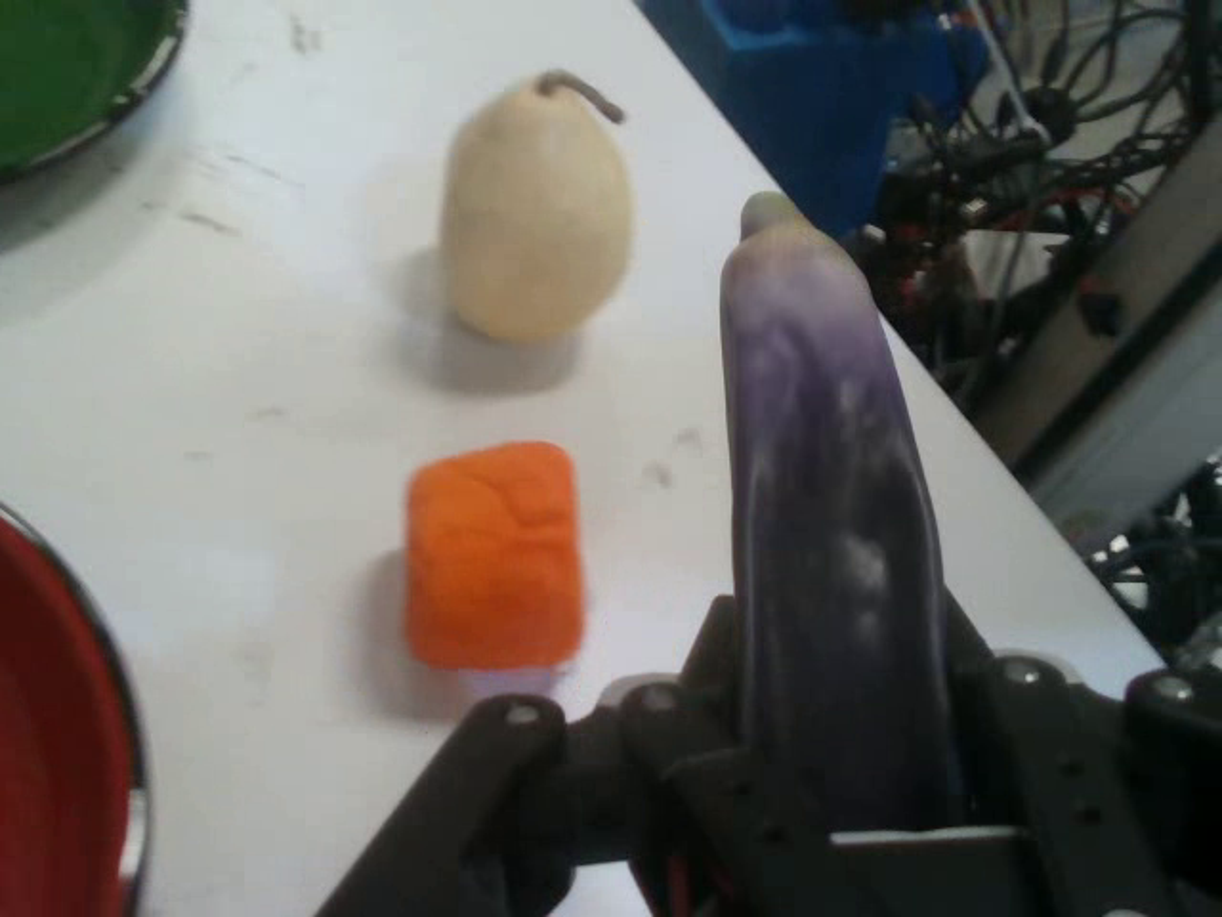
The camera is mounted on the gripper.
[request] Tell me: the orange block at (493,564) or the eggplant at (837,558), which is nearer the camera?
[reply] the eggplant
[request] Tell me: the red plate at (73,793) or the pear at (537,218), which is nearer the camera?
[reply] the red plate
[request] What does the pear at (537,218) measure lengthwise?
[reply] 0.084 m end to end.
[request] How wide must the gripper open to fit around the pear at (537,218)?
[reply] Approximately 0.059 m.
